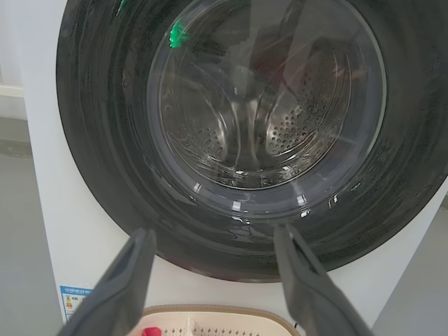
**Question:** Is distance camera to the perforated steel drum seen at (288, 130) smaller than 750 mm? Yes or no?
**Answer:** Yes

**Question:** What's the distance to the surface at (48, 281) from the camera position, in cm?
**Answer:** 64.8 cm

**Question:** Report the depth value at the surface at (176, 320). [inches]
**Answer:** 19.2 in

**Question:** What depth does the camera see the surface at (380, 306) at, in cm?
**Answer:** 53.0 cm

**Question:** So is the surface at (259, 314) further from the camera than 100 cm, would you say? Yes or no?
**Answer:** No

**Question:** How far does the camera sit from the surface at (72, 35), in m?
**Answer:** 0.308 m

